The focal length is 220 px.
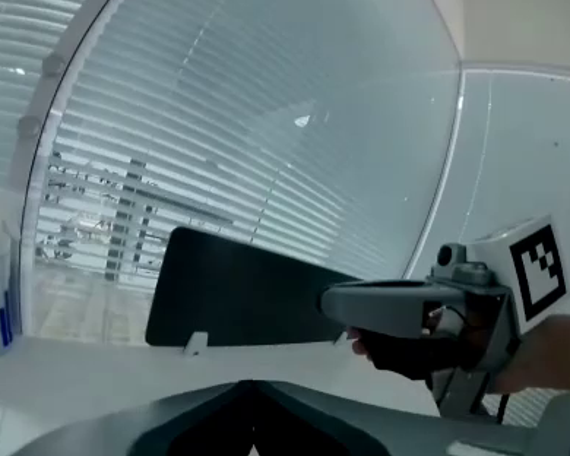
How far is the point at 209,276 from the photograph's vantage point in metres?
0.364

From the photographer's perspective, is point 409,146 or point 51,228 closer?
point 51,228

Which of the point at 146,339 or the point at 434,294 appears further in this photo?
the point at 146,339

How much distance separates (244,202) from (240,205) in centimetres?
1.1

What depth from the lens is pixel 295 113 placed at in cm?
48.5

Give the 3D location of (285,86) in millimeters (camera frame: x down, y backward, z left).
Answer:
(-304, -457, -8)

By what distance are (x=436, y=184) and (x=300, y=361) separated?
102.9 centimetres

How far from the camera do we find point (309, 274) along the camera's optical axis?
1.691 ft

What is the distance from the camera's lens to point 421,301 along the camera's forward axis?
4.93 inches

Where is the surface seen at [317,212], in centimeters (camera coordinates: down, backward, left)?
(-4.0, -58.1, -8.5)

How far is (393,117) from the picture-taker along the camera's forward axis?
71.6cm

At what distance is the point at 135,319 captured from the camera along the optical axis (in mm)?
322

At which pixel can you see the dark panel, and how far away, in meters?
[238,293], 0.410 meters

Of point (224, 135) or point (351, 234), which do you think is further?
point (351, 234)

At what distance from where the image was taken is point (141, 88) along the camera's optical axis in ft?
0.954

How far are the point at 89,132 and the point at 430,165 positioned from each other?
1179mm

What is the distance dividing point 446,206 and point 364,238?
570mm

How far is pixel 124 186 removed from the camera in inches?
11.79
